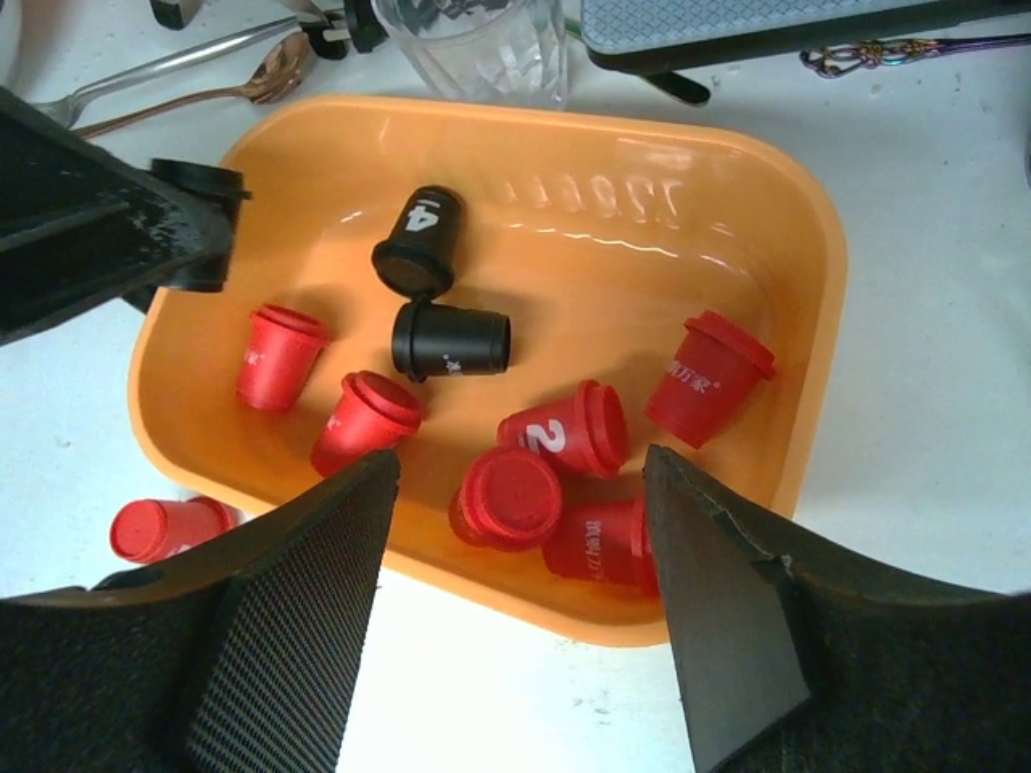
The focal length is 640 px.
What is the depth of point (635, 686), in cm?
22.5
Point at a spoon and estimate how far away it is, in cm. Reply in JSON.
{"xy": [277, 76], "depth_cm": 34.1}
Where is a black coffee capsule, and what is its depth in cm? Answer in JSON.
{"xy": [438, 338], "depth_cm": 25.2}
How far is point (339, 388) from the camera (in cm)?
28.8
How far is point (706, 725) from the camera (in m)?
0.103
